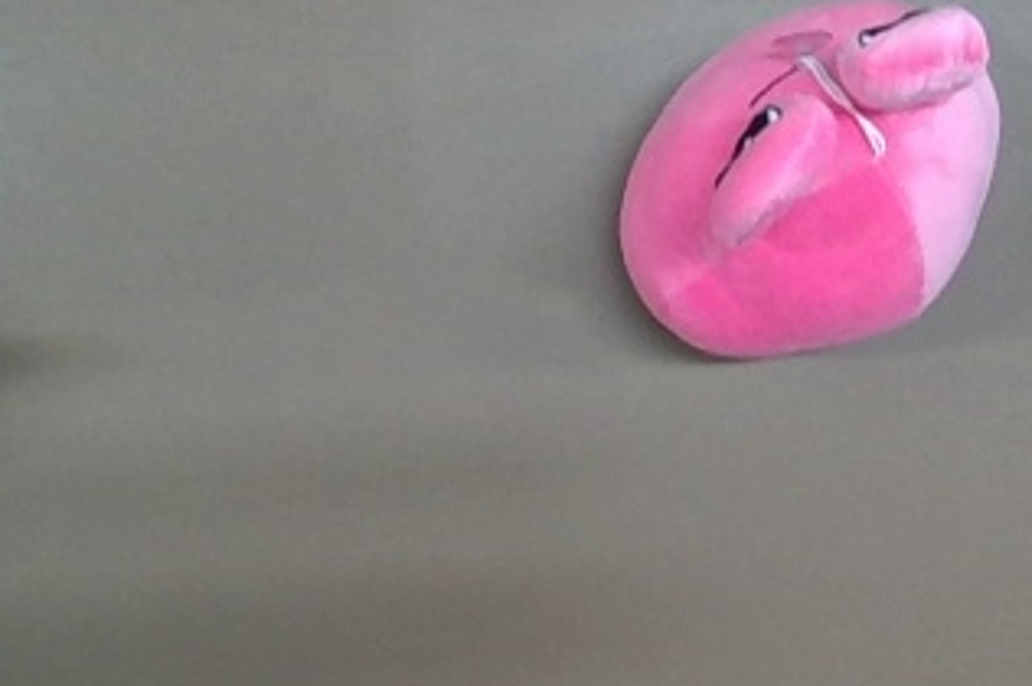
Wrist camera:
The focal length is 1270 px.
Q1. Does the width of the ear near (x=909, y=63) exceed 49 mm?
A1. no

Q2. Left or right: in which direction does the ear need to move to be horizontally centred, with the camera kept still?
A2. left

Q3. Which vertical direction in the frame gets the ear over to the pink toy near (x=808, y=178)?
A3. down

